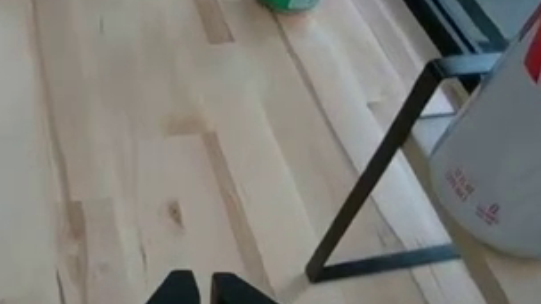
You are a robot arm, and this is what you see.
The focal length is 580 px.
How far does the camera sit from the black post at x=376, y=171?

About 29.5 cm

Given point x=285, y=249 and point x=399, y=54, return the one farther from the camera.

Point x=399, y=54

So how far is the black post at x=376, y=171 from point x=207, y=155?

About 16.4 cm

